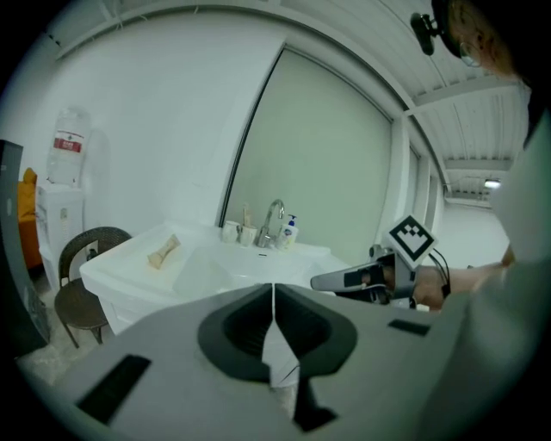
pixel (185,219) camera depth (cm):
58.2
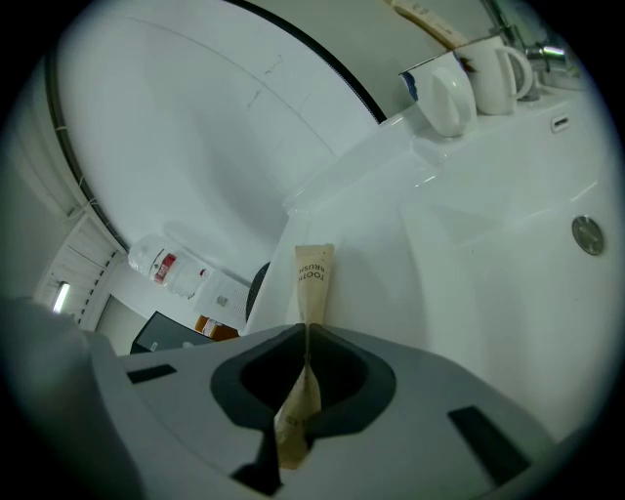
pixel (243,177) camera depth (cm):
31.9
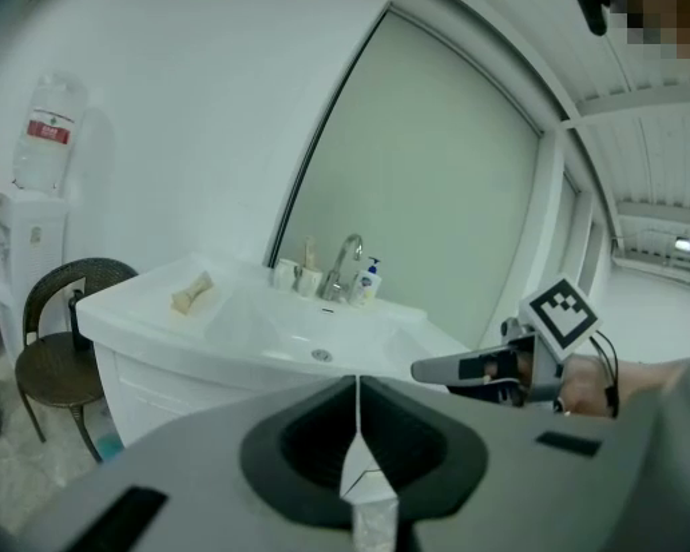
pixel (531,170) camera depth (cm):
111.6
